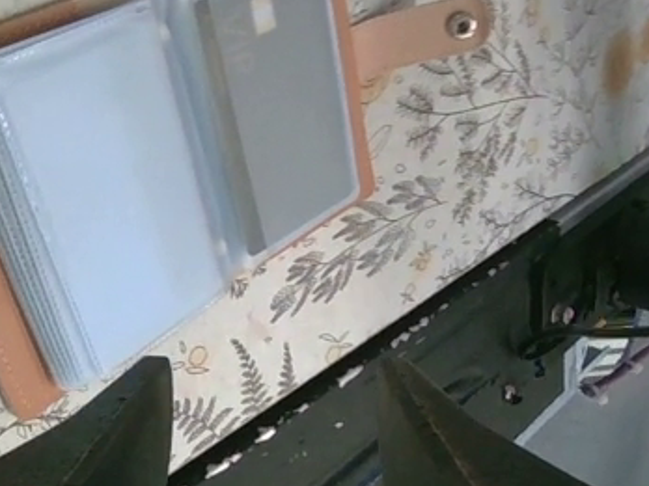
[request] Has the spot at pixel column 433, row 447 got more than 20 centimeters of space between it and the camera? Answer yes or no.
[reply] no
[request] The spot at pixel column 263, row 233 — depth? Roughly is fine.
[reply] approximately 27 centimeters
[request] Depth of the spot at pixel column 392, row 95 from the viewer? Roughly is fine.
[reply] approximately 32 centimeters
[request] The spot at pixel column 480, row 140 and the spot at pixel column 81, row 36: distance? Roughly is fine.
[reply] approximately 22 centimeters
